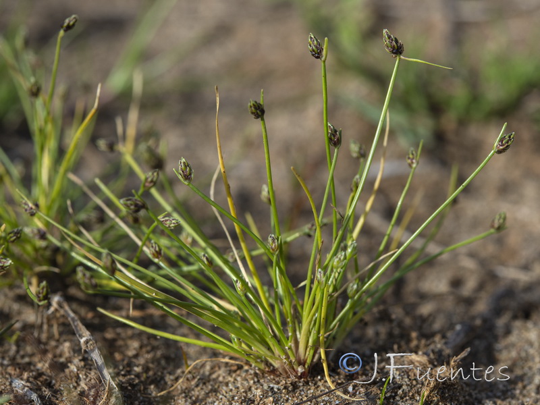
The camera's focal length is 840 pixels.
From the viewpoint of this photo, the green stem located at (366, 167) is 12.2cm away.
As the crow flies, the clump of second plant located at (237, 279) to the green stem located at (366, 167) is 2.5cm.
Relative to the camera, the clump of second plant located at (237, 279) sits at a depth of 12.5cm.
